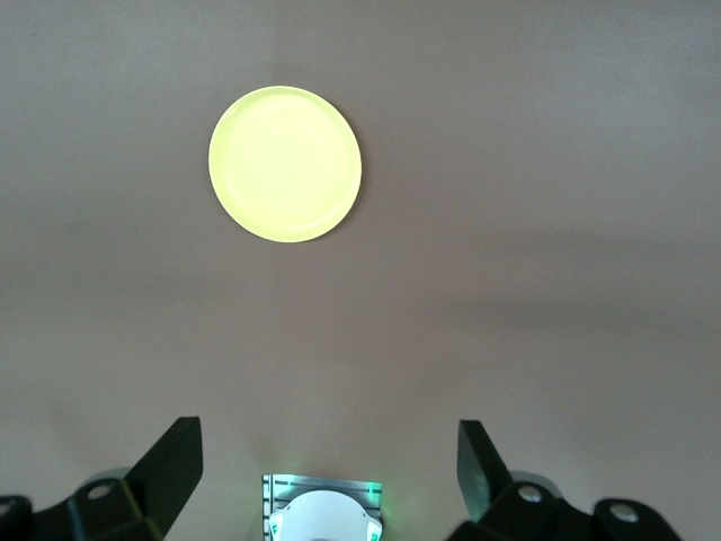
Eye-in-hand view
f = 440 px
Prompt: Please report the distance between the lens and the spot at pixel (571, 21).
Response: 48.3 centimetres

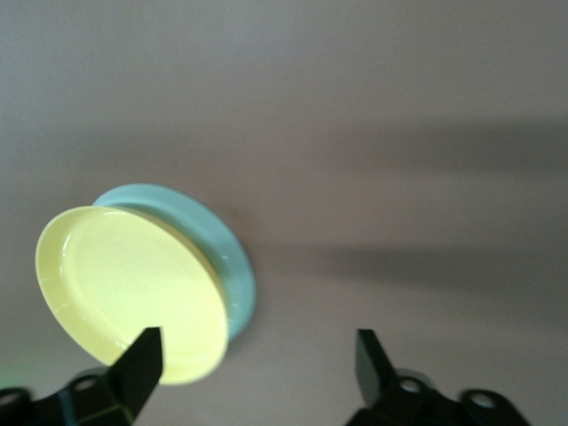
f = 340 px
Prompt: Please report the distance between the lens and the spot at pixel (449, 84).
Response: 21.2 centimetres

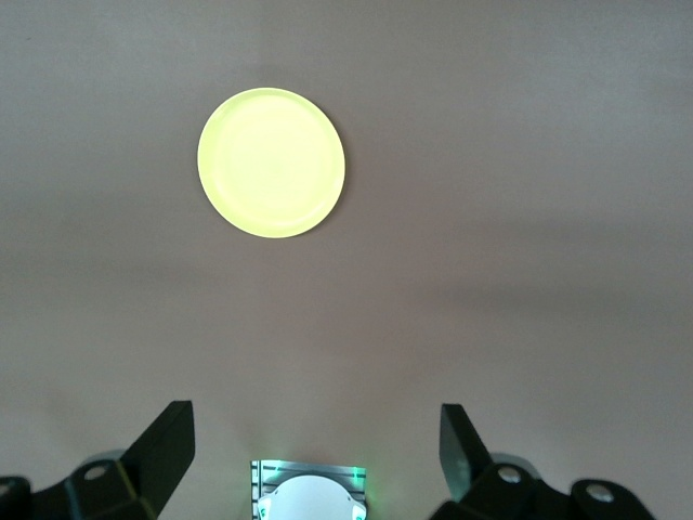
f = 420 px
Prompt: Please report the distance between the lens and the spot at pixel (349, 271).
Response: 59.0 centimetres

